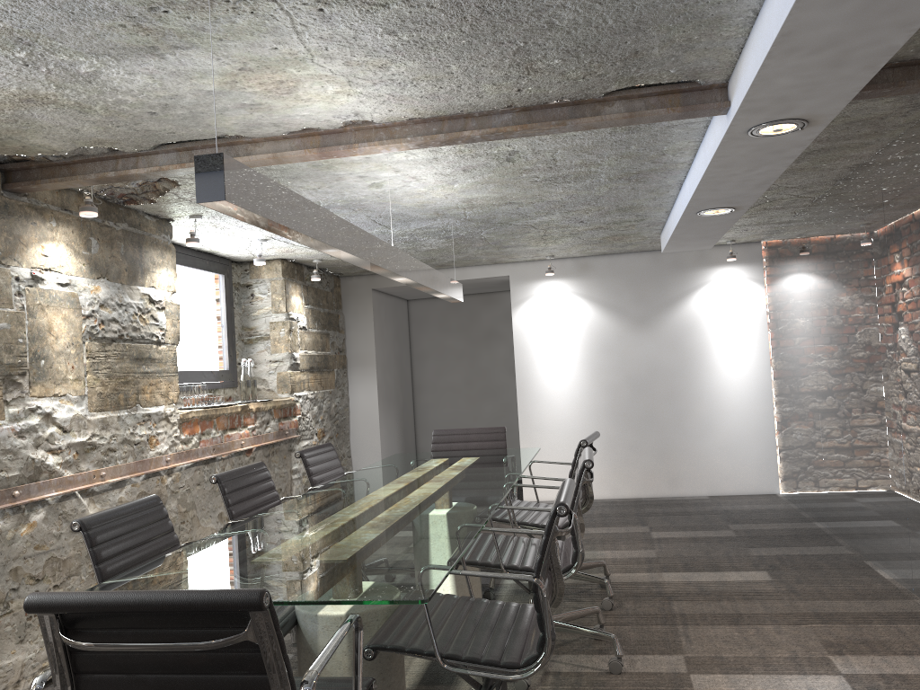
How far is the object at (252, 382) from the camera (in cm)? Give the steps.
Opposite edges: (251, 358), (253, 401)
Actual size ≈ 29.7 cm
Size in the image = √((253 - 251)² + (401 - 358)²) = 43 px
Focal length ≈ 800 px
Depth = focal length × actual size / size in the image = 800 × 29.7 / 43 = 552.6 cm
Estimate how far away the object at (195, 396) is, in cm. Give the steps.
Opposite edges: (180, 395), (212, 395)
Actual size ≈ 19.3 cm
Size in the image = 212 - 180 = 32 px
Depth = focal length × actual size / size in the image = 800 × 19.3 / 32 = 482.5 cm
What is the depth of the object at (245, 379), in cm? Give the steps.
Opposite edges: (245, 358), (246, 400)
Actual size ≈ 29.3 cm
Size in the image = √((246 - 245)² + (400 - 358)²) = 42 px
Depth = focal length × actual size / size in the image = 800 × 29.3 / 42 = 558.1 cm
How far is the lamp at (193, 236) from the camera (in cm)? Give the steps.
Opposite edges: (196, 213), (192, 246)
Actual size ≈ 18.4 cm
Size in the image = √((196 - 192)² + (246 - 213)²) = 33 px
Depth = focal length × actual size / size in the image = 800 × 18.4 / 33 = 446.1 cm
